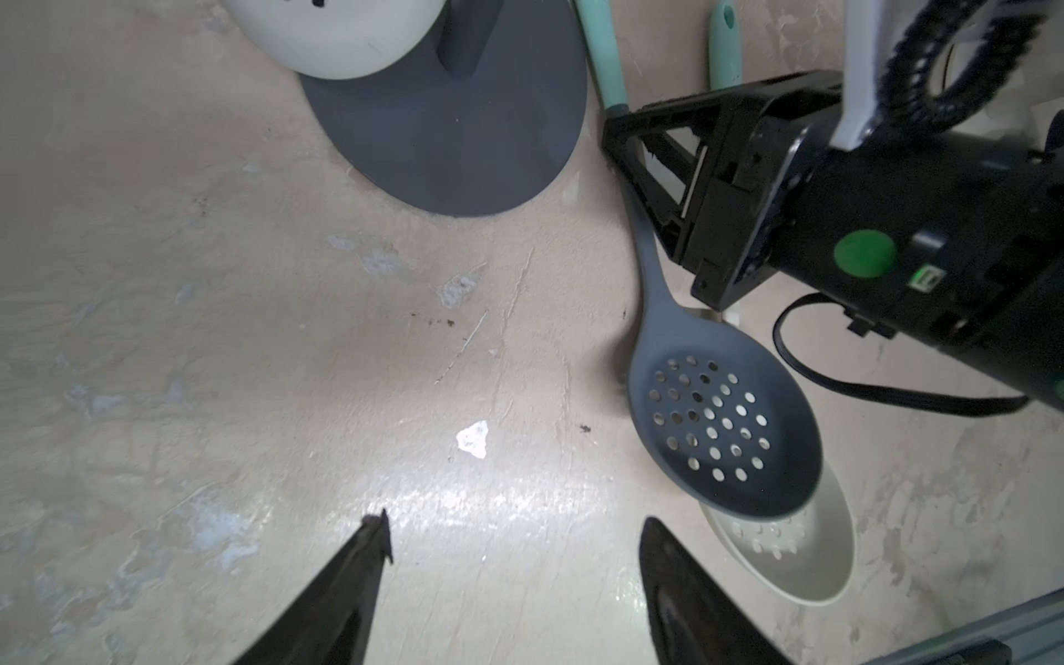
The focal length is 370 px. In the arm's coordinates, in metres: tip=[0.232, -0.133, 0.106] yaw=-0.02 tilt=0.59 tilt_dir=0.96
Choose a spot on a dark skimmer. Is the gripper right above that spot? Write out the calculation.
Dark skimmer: pixel (722, 420)
Spot straight below the gripper: (448, 437)
Gap right in the image ~ 0.142 m
Gap up in the image ~ 0.003 m
Image right, in the arm's axes = (cos(yaw), sin(yaw)) = (cos(-0.02), sin(-0.02)) = (1.000, -0.020)
Image up, in the arm's axes = (-sin(yaw), cos(yaw)) = (0.020, 1.000)
Move = gap right * image right + gap up * image up = 0.142 * (1.000, -0.020) + 0.003 * (0.020, 1.000) = (0.142, 0.000) m
Target = tip + move = (0.232, -0.133) + (0.142, 0.000) = (0.374, -0.133) m
Distance to move = sqrt(0.142**2 + 0.000**2) = 0.142 m
Lined up (within 0.02 m)? 0.142 >= 0.02, so no
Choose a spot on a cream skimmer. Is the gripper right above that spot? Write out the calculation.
Cream skimmer: pixel (794, 553)
Spot straight below the gripper: (448, 437)
Gap right in the image ~ 0.182 m
Gap up in the image ~ -0.066 m
Image right, in the arm's axes = (cos(yaw), sin(yaw)) = (cos(-0.02), sin(-0.02)) = (1.000, -0.020)
Image up, in the arm's axes = (-sin(yaw), cos(yaw)) = (0.020, 1.000)
Move = gap right * image right + gap up * image up = 0.182 * (1.000, -0.020) + (-0.066) * (0.020, 1.000) = (0.181, -0.070) m
Target = tip + move = (0.232, -0.133) + (0.181, -0.070) = (0.413, -0.203) m
Distance to move = sqrt(0.181**2 + (-0.070)**2) = 0.194 m
Lined up (within 0.02 m)? 0.194 >= 0.02, so no
